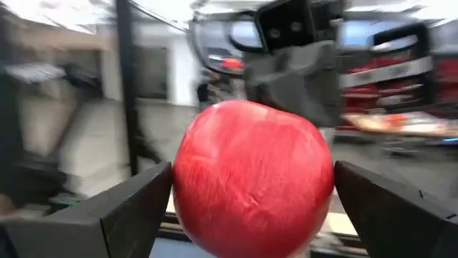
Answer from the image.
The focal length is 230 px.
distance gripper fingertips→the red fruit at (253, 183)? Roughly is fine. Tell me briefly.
About 18 mm.
